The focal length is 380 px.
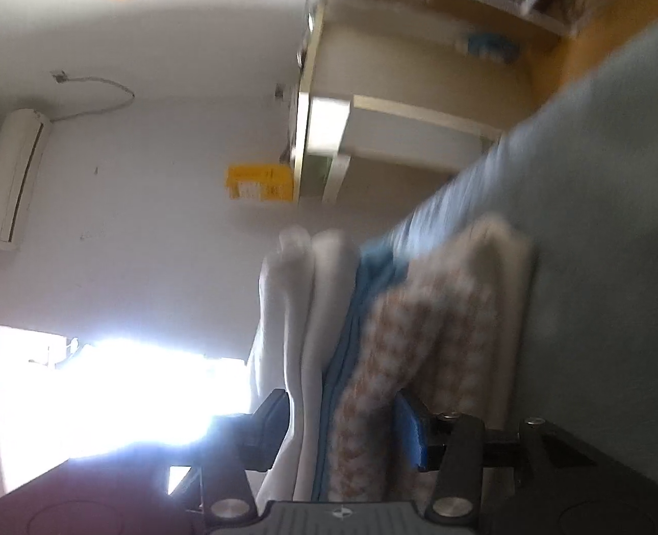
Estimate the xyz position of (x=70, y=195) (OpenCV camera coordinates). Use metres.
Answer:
(-1.369, -0.422, 1.662)

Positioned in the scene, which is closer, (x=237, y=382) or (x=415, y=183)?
(x=415, y=183)

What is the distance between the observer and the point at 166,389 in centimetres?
215.4

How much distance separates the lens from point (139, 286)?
1.65 m

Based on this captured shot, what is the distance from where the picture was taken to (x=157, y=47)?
1.20 meters

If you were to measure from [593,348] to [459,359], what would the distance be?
0.173 ft

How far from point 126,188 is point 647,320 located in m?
1.98

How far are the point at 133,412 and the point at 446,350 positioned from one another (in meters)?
2.54

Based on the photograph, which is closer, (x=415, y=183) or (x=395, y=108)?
(x=395, y=108)

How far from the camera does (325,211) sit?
167.5cm

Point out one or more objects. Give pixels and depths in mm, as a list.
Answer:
- bed [641,264]: 95 mm

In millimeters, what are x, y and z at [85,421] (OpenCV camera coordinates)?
(-1651, 973, 2009)

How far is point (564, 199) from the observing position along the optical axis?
14.6cm

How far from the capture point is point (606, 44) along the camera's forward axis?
61.2 centimetres

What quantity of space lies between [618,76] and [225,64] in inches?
58.80

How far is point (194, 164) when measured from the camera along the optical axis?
1694 millimetres

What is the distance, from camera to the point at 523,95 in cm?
99.7
